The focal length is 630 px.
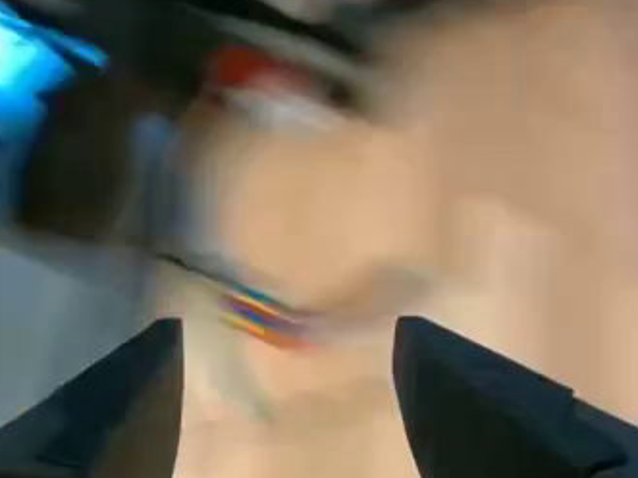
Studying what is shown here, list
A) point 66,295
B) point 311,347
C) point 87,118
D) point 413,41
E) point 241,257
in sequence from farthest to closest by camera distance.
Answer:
point 66,295
point 413,41
point 241,257
point 311,347
point 87,118

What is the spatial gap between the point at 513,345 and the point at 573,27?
0.269 meters

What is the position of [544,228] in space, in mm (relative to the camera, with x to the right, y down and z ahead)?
(145, -7, 434)

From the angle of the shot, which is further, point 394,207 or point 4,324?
point 4,324

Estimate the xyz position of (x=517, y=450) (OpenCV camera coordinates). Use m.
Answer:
(0.021, 0.022, 0.069)

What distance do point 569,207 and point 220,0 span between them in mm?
294

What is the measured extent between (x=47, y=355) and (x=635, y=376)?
1824mm

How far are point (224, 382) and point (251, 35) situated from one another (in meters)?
0.314

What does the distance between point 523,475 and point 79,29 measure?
22.2cm

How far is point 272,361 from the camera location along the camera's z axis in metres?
0.471

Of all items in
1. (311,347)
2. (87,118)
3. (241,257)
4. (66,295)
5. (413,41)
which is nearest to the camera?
(87,118)

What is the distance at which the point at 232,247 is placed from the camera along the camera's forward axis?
1.828 ft

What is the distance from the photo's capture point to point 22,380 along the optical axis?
183.9cm

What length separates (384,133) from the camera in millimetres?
550

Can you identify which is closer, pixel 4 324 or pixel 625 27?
pixel 625 27

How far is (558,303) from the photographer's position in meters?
0.402

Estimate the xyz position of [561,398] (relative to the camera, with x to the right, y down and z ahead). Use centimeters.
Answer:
(2.8, 1.9, 7.8)

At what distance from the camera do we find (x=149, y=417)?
7.2 cm

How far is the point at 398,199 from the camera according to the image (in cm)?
50.4

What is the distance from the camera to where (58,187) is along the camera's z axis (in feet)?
0.720

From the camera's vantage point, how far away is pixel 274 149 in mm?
605

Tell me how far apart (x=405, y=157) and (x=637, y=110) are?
0.160m

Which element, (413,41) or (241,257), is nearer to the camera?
(241,257)
